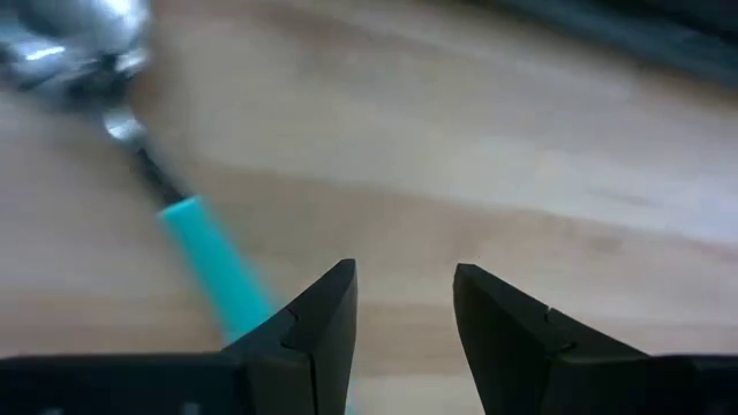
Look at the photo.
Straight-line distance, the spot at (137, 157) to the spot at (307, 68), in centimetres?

About 5.5cm.

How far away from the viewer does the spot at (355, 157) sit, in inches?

About 4.8in.

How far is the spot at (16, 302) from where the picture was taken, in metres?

About 0.113m.

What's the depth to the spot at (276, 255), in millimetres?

About 127mm.

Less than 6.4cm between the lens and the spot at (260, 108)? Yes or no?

No.

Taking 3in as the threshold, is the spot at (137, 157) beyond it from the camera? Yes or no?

Yes.

